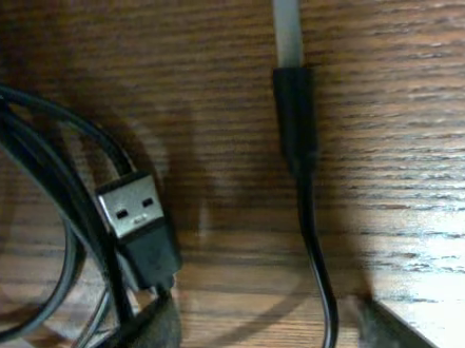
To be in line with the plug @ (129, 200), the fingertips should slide 3.4 centimeters to the left.
